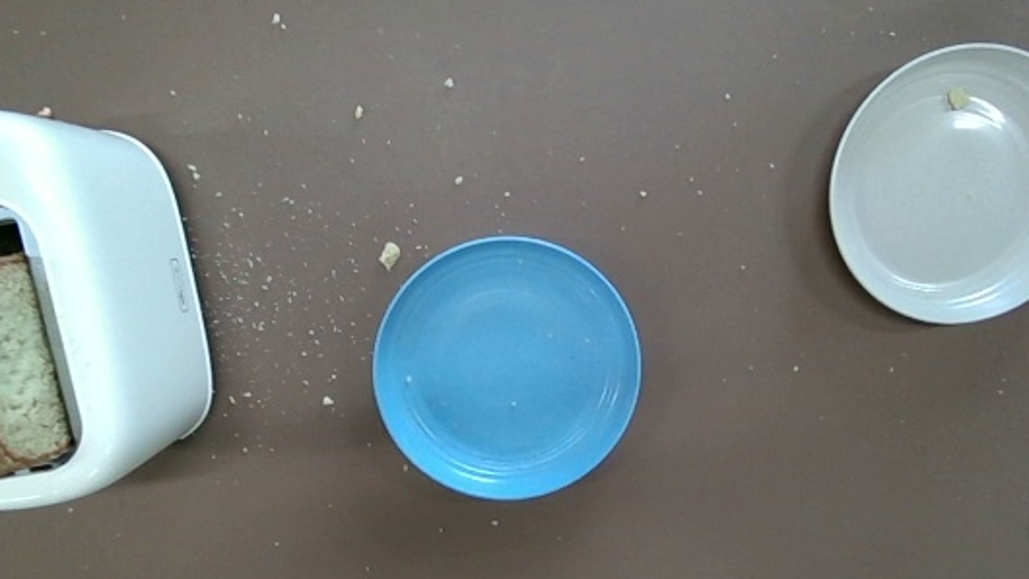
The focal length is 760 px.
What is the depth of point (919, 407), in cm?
58.9
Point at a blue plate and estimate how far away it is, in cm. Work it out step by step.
Location: (507, 342)
Opposite edges: (373, 368), (639, 368)
Apparent size = 639 - 373 = 266 px
True size ≈ 19.8 cm
Depth = focal length × true size / apparent size = 760 × 19.8 / 266 = 56.6 cm
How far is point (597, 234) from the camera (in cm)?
56.5
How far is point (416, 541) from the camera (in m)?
0.60
